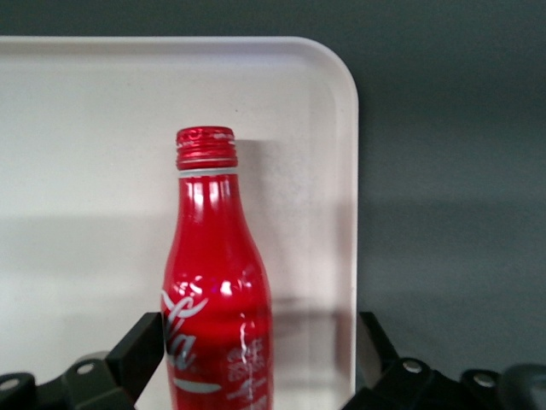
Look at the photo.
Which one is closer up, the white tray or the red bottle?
The red bottle
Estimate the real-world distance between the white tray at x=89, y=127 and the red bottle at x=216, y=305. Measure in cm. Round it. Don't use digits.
Thirteen centimetres
